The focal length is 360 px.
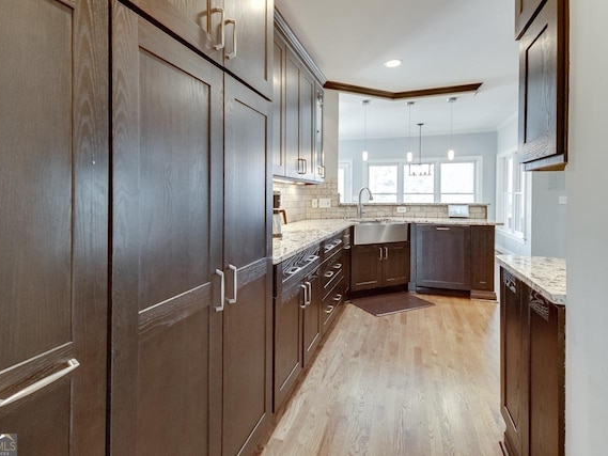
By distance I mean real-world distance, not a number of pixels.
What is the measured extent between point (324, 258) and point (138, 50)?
7.28 feet

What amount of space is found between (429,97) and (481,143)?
4016 millimetres

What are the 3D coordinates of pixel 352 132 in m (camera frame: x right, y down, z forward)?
(1.08, -2.14, 8.21)

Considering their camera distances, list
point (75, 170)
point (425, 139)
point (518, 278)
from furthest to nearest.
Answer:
point (425, 139), point (518, 278), point (75, 170)

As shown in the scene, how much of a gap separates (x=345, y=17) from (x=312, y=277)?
80.1 inches

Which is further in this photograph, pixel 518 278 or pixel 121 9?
pixel 518 278

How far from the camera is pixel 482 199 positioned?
26.8ft

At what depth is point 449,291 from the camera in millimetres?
4664

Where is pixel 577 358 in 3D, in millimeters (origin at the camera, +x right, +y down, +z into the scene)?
(793, 379, 1081)

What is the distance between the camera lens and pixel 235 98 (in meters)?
1.34

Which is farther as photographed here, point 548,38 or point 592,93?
point 548,38

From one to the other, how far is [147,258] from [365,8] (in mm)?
2641

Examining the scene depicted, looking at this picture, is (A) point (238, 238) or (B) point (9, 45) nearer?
(B) point (9, 45)

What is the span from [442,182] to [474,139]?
3.68ft

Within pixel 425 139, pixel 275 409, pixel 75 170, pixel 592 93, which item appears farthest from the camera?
pixel 425 139

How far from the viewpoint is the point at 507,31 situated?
123 inches

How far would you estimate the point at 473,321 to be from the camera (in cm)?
365

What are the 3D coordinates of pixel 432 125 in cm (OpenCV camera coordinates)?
(259, -207, 743)

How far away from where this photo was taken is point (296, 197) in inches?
171

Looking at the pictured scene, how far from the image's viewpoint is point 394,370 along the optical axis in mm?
2592

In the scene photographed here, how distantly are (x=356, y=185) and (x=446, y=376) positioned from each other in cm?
686

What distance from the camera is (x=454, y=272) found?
15.0 feet

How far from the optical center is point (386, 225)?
14.7 feet
